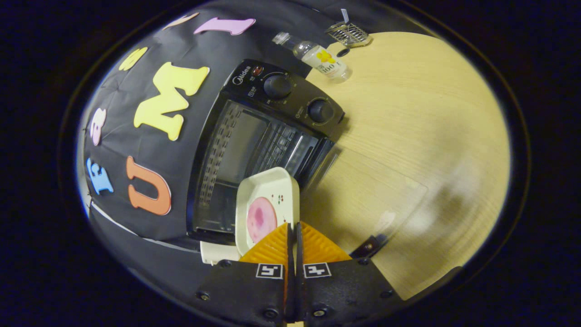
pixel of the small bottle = column 320, row 61
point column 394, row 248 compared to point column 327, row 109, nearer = point column 394, row 248
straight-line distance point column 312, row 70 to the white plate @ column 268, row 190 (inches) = 19.9
